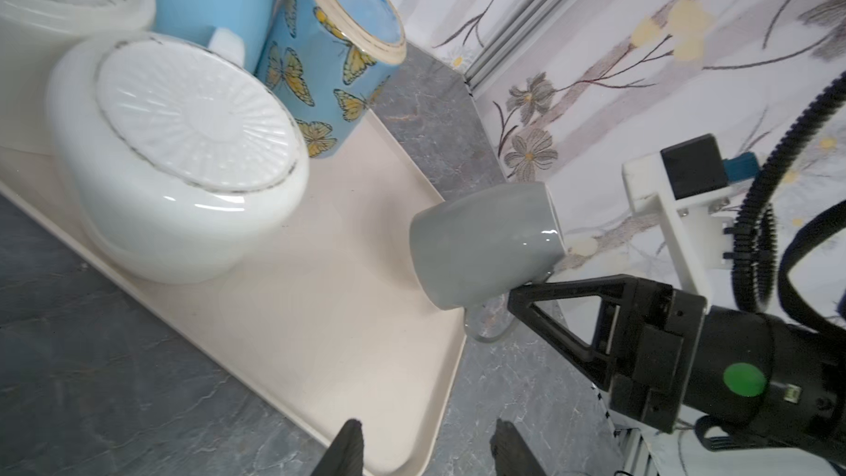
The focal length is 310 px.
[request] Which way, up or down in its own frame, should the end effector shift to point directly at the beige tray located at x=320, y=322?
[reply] down
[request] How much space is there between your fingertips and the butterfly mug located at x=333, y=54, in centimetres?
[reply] 21.1
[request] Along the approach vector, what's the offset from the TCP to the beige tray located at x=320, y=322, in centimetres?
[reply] 11.9
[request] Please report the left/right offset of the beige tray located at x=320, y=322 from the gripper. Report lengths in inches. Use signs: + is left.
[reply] +3.1
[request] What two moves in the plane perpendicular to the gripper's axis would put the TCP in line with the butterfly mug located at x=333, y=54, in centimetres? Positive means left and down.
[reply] (+6.1, -10.7)
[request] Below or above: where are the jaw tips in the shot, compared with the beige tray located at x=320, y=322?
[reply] below
